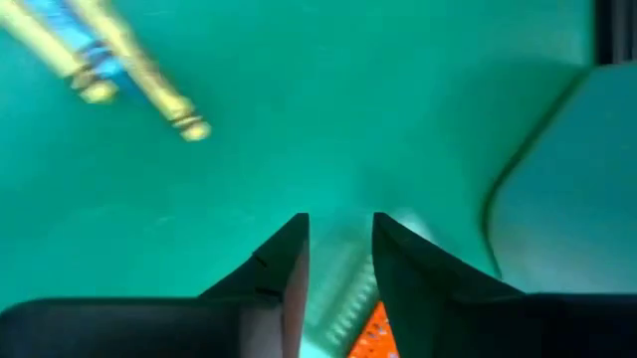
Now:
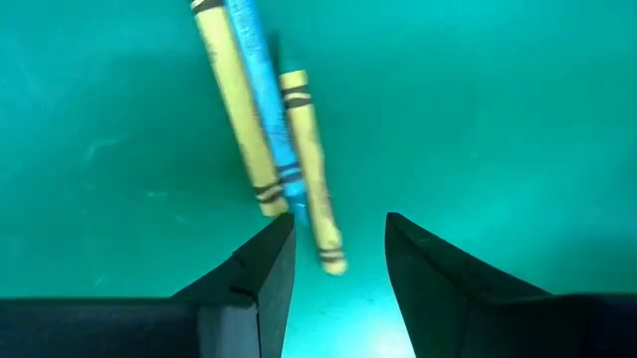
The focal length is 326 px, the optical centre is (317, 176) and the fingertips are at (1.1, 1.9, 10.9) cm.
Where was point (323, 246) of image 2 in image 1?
[175, 117]
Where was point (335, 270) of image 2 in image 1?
[194, 137]
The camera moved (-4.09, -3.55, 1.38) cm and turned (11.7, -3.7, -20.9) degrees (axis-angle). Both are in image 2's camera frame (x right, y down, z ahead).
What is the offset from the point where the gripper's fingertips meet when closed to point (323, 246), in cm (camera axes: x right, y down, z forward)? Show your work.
Match in image 1: (175, 117)
Lens distortion: small
With the camera's turn undone = (175, 117) rotated by (-11.7, 3.7, 20.9) degrees = (220, 143)
Shift in x = 220 - 323 = -103 px
Pixels from centre = 220 - 317 = -97 px
Depth = (focal length × move right - pixels from centre × move ahead) / shift = (326 × (-4.09) - (-97) × 1.38) / (-103) = (-1333.34 - (-133.86)) / (-103) = -1199.48 / (-103) = 11.6 cm
Right of the camera = (x - centre x) × depth / focal length = (323 - 317) × 11.6 / 326 = 0.2 cm
Down from the camera = (y - centre y) × depth / focal length = (246 - 176) × 11.6 / 326 = 2.5 cm
From the fingertips = (right, down, depth) - fingertips = (0.2, 2.5, 11.6) - (1.1, 1.9, 10.9) = (-0.9, 0.6, 0.7) cm
Would closing now pinch that exact spot? maybe
